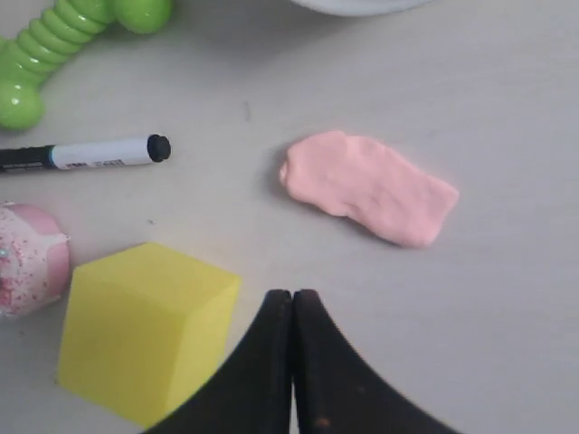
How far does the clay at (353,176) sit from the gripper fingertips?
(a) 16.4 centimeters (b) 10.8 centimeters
(b) 10.8 centimeters
